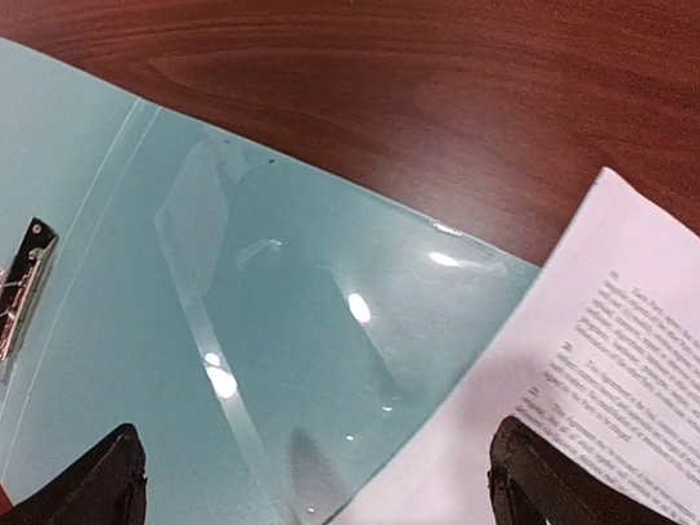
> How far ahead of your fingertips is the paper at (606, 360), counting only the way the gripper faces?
4.2 cm
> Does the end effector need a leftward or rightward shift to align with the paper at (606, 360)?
right
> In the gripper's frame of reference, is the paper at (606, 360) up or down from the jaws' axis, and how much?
down: 2.0 cm
